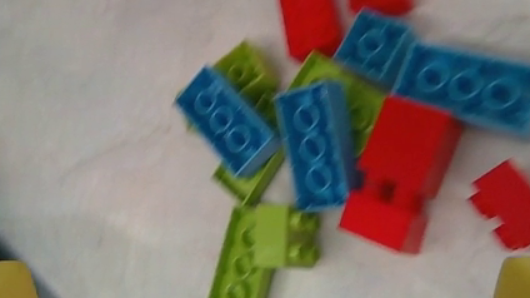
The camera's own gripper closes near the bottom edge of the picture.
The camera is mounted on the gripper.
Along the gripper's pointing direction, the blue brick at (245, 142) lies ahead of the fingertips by 6.6 in.
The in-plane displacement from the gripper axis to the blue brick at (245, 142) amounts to 0.3 in to the left and 2.7 in down.
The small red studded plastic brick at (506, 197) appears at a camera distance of 7.8 in.
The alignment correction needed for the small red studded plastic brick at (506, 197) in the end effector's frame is 3.9 in to the right and 2.0 in down.
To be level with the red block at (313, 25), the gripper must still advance 8.5 in.
